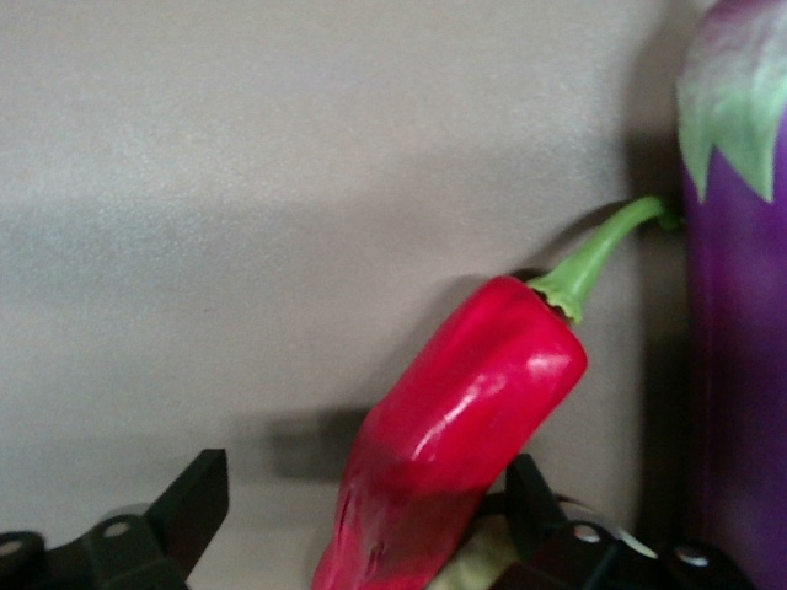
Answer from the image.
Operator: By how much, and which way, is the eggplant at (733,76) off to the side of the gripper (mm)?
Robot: right 81mm
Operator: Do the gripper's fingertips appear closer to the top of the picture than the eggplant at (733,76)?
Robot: no
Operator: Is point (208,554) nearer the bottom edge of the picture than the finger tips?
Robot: yes
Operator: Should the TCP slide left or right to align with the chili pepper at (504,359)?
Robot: right
